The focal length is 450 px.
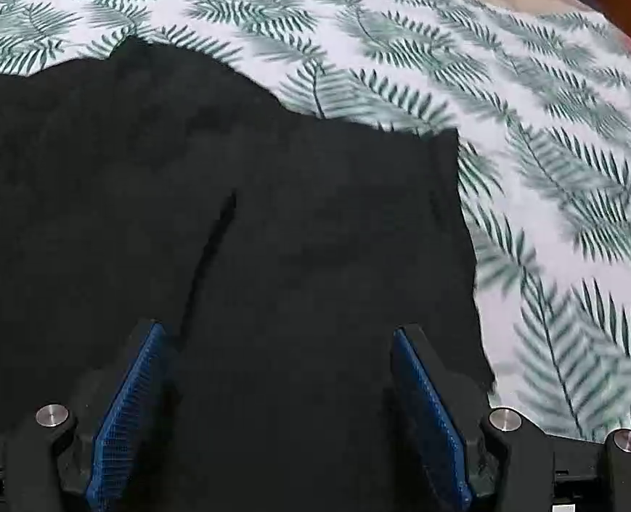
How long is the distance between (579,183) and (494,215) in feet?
0.396

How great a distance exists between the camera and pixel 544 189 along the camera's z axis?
1.095 feet

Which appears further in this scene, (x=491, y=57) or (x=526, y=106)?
(x=491, y=57)

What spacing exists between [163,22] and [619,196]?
50.5cm

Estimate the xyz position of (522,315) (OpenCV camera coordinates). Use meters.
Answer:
(0.126, 0.038, 0.251)

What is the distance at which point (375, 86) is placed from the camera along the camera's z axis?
1.299 feet

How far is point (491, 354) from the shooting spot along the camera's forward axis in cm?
22.9

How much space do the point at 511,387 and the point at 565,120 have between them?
0.340 meters

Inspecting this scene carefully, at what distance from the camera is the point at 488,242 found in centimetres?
28.3

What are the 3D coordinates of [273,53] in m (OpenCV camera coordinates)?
(-0.040, -0.200, 0.409)

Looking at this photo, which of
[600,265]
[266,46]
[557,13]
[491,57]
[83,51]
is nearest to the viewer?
[600,265]

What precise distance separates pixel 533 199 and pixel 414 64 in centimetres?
21.2

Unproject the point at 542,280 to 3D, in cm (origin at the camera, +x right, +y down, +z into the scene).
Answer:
(15.2, 1.9, 27.2)

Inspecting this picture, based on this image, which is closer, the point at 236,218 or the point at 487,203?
the point at 236,218

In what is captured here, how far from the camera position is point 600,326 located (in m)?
0.254

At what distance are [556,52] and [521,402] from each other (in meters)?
0.585

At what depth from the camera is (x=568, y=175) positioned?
35.2 cm

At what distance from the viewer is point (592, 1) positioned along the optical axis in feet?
3.207

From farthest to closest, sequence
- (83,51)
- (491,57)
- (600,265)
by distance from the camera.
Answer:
1. (491,57)
2. (83,51)
3. (600,265)

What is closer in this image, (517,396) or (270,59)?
(517,396)

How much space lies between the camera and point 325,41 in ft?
1.466

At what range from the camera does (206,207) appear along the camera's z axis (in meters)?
0.205

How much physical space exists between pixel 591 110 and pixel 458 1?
0.318 metres
